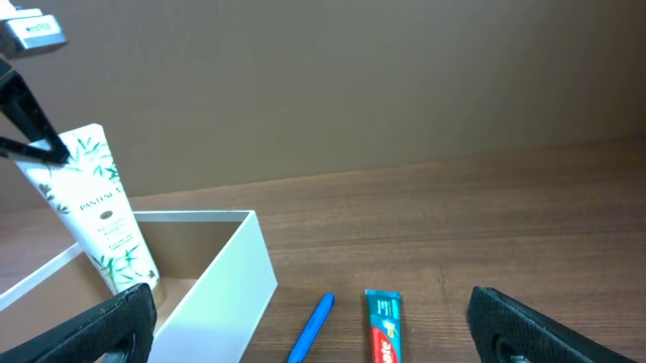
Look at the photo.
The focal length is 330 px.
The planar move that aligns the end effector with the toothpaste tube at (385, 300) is 6.2 centimetres to the right and 16.7 centimetres down.
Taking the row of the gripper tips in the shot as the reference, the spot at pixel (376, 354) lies below it.
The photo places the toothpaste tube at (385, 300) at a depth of 31.7 centimetres.
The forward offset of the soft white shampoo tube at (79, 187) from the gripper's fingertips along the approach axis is 20.3 centimetres.
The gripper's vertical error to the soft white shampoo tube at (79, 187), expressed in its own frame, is 6.2 centimetres down.
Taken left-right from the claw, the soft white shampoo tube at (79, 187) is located 22.9 centimetres to the left.
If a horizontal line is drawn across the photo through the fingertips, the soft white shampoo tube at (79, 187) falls above it.
